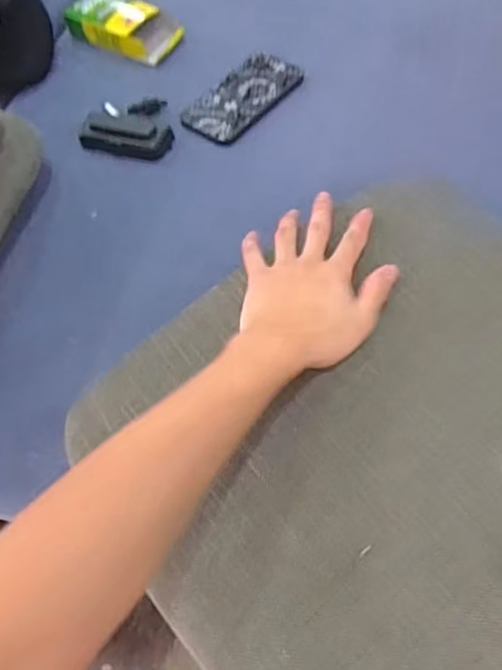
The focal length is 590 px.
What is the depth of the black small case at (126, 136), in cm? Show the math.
Edge pixels: (80, 127), (172, 143)
Real size across the line of sight ≈ 11.1 cm
Size in pixels = √((172 − 80)² + (143 − 127)²) = 93 px
Distance = focal length × real size ÷ size in pixels = 590 × 11.1 ÷ 93 = 70.4 cm
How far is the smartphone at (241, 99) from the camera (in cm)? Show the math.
Edge pixels: (199, 135), (285, 60)
Real size across the line of sight ≈ 14.2 cm
Size in pixels = √((285 − 199)² + (135 − 60)²) = 114 px
Distance = focal length × real size ÷ size in pixels = 590 × 14.2 ÷ 114 = 73.5 cm
